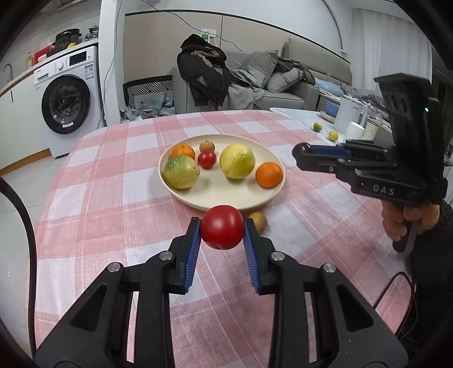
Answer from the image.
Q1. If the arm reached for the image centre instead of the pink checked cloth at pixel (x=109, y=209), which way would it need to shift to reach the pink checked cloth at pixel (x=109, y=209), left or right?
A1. left

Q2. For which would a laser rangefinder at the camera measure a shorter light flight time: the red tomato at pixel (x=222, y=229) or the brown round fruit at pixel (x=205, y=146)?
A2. the red tomato

